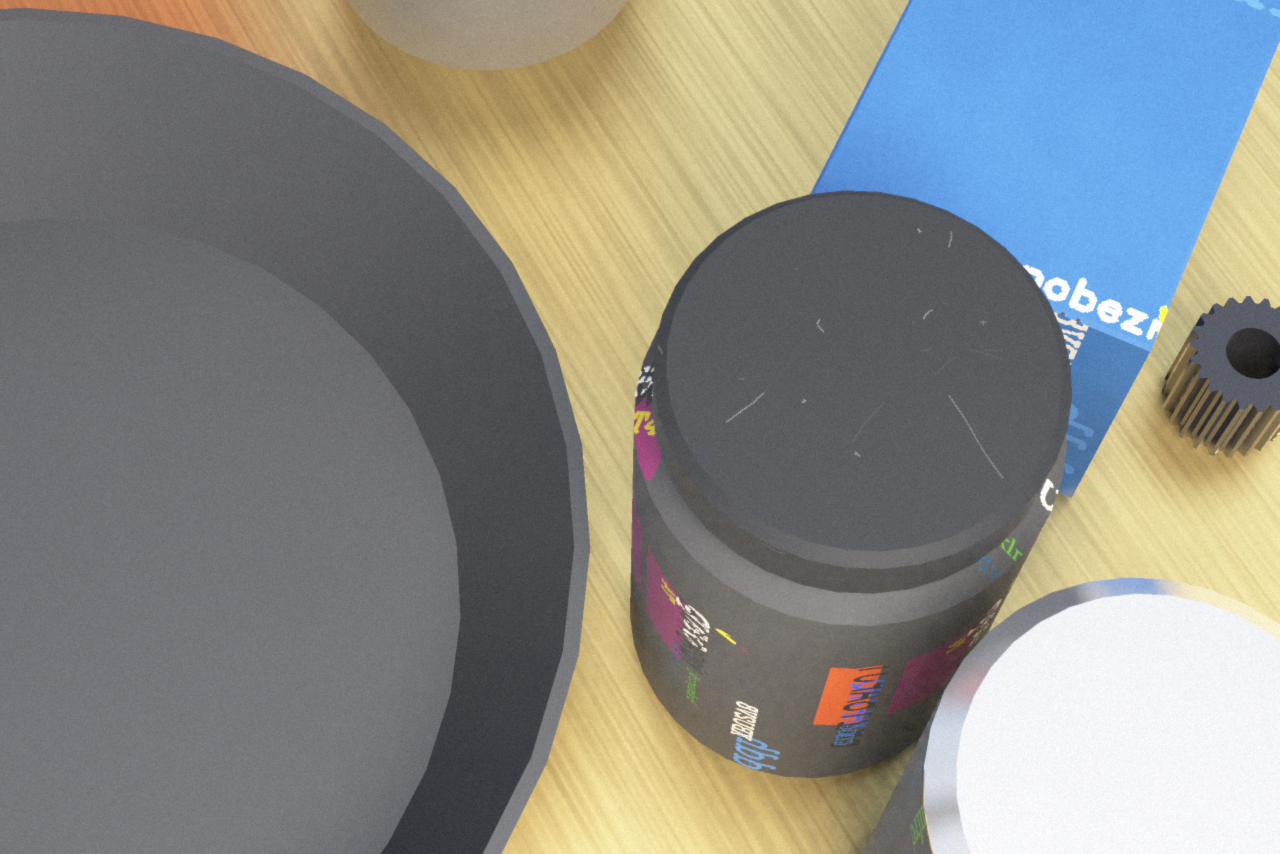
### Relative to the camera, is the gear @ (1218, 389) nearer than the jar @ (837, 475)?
No

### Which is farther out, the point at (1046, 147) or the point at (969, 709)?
The point at (1046, 147)

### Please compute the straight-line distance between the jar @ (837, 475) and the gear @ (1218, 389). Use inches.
5.7 inches

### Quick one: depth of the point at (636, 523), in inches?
14.0 inches

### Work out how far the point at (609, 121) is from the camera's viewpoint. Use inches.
18.6 inches

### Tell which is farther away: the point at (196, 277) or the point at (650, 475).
The point at (196, 277)

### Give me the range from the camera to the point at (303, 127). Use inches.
16.8 inches

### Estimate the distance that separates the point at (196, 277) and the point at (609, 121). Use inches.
4.0 inches

